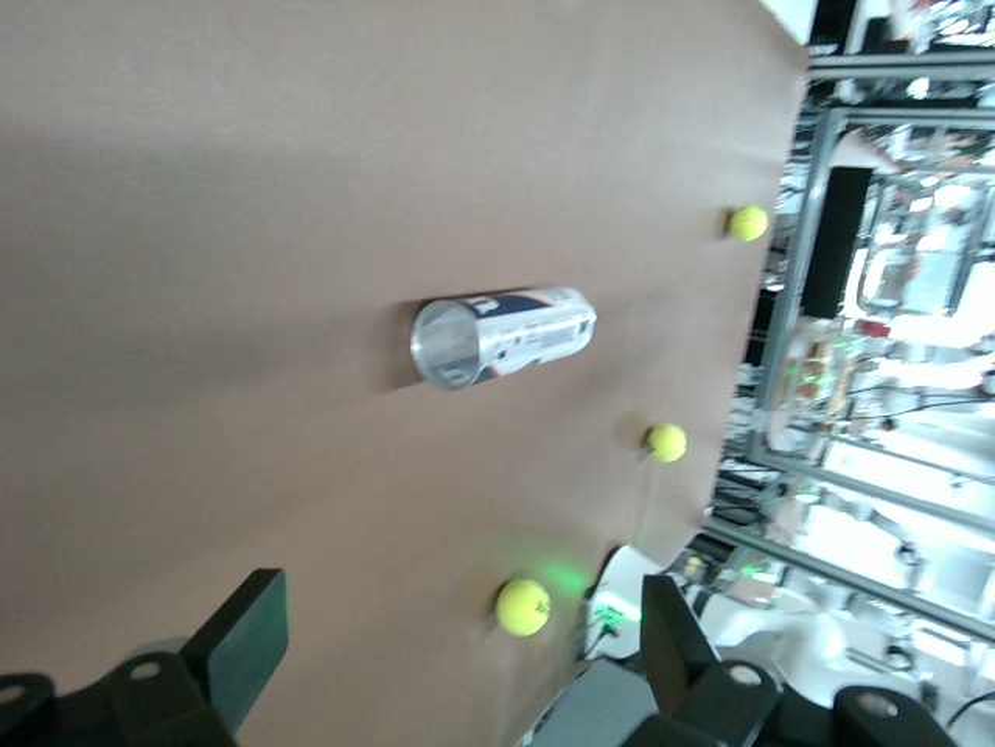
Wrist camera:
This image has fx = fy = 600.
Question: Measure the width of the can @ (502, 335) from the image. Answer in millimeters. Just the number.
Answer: 72

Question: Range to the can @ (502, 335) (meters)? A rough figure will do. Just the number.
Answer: 0.51

